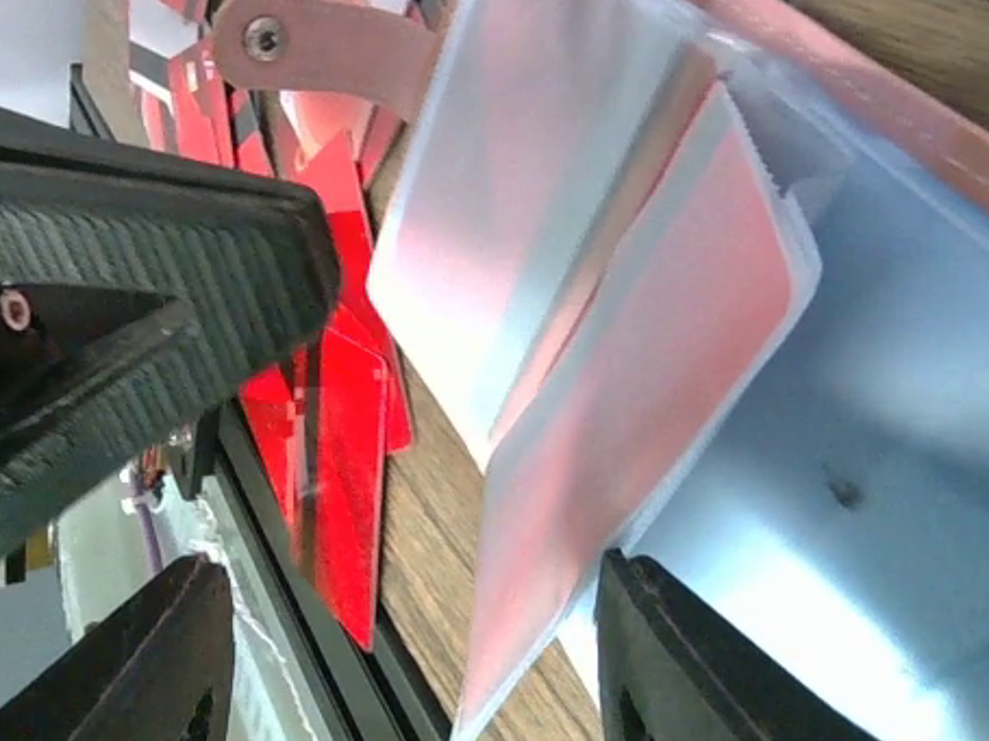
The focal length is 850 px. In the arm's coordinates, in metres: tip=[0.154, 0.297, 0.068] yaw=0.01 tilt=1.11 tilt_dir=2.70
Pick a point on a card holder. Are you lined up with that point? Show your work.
Card holder: pixel (885, 511)
Spot straight below the gripper: (571, 572)
Offset right in the image ~ 0.022 m
Offset up in the image ~ 0.009 m
Image right, in the arm's axes = (cos(yaw), sin(yaw)) = (cos(0.01), sin(0.01)) = (1.000, 0.010)
Image up, in the arm's axes = (-sin(yaw), cos(yaw)) = (-0.010, 1.000)
Move = offset right * image right + offset up * image up = 0.022 * (1.000, 0.010) + 0.009 * (-0.010, 1.000) = (0.022, 0.009) m
Goal = tip + move = (0.154, 0.297) + (0.022, 0.009) = (0.176, 0.306) m
Length of the move = sqrt(0.022**2 + 0.009**2) = 0.024 m
Lined up (within 0.02 m)? 0.024 >= 0.02, so no
